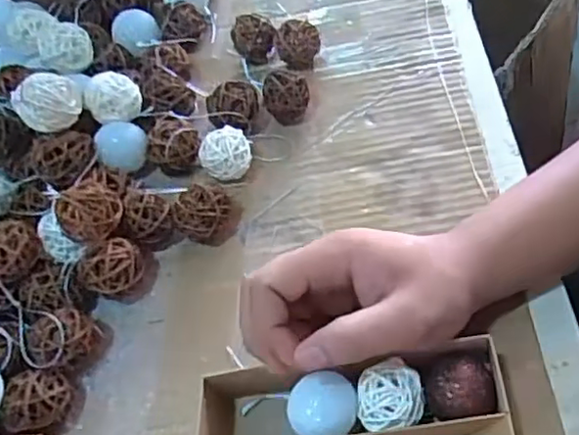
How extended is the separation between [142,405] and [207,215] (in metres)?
0.12

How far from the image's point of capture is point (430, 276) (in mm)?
315

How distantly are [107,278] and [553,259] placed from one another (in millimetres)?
280

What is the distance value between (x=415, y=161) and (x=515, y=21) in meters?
0.67

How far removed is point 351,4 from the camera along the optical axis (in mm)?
552

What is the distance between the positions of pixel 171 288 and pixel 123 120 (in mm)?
135

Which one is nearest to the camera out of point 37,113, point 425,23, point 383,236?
point 383,236

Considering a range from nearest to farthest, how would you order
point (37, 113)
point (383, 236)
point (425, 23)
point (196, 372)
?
point (383, 236) → point (196, 372) → point (37, 113) → point (425, 23)

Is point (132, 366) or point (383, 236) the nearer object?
point (383, 236)

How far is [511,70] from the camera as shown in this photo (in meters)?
0.67

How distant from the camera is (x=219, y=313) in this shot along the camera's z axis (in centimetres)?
42.8

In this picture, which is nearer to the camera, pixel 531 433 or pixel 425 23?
pixel 531 433

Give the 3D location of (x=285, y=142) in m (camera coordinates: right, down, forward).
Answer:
(-0.001, -0.058, 0.489)

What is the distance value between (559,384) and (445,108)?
223 millimetres

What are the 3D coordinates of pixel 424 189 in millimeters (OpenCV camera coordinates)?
(98, -20, 436)

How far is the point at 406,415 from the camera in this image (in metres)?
0.32

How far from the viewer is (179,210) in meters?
0.44

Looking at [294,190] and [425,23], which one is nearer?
[294,190]

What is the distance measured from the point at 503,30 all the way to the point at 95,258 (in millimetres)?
814

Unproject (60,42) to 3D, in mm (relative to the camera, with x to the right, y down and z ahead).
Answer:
(-172, -135, 513)

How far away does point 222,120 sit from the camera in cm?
47.9

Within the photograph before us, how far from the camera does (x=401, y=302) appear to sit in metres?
0.31

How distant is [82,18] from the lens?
58.6 cm
